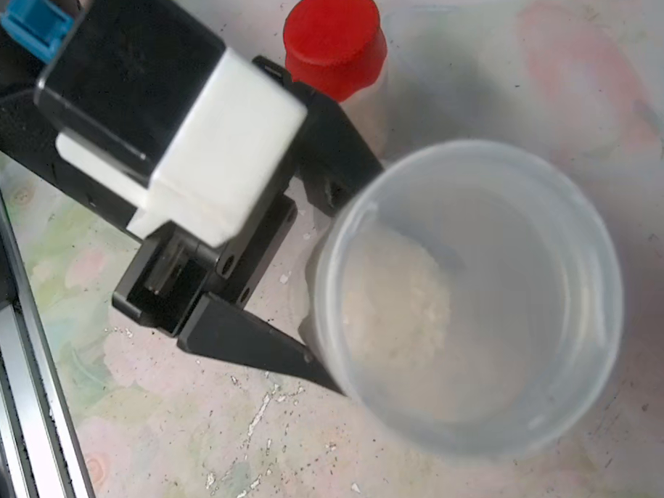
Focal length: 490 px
How far is the surface at (522, 177) to the surface at (138, 388)? -> roughly 37.6 cm
Out of the surface at (138, 388) and the surface at (171, 311), which one is the farther away? -> the surface at (138, 388)
Estimate how far from the lens the surface at (354, 58) is. -> roughly 32.9 cm
